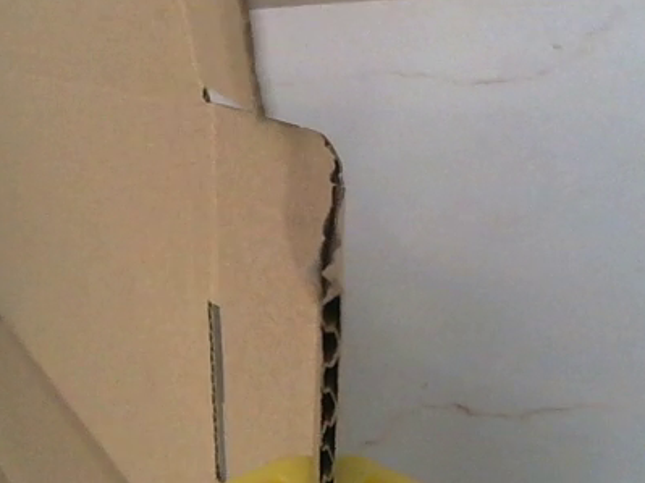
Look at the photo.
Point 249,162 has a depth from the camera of 5.3 inches.
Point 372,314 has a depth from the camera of 11.2 inches.
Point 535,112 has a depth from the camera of 11.8 inches.
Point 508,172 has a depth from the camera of 11.4 inches.
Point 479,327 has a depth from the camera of 10.1 inches.
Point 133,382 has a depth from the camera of 9.3 inches.
